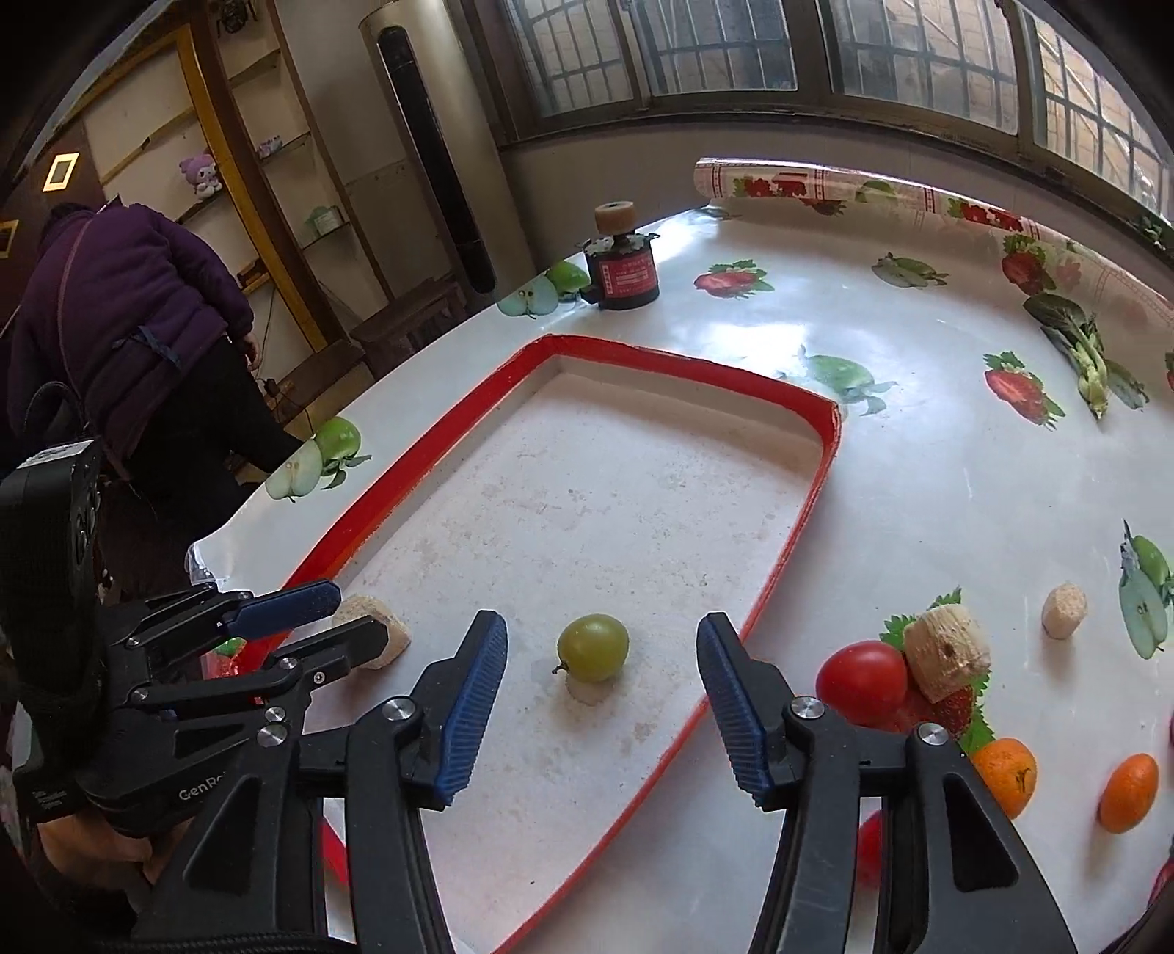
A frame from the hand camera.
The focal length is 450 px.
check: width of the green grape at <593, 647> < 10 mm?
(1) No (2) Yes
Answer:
(1)
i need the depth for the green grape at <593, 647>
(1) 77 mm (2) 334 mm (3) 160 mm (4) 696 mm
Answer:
(3)
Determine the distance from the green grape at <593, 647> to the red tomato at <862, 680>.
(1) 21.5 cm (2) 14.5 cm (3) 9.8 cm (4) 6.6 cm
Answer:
(3)
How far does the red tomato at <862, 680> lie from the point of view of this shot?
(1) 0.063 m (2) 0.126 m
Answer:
(2)
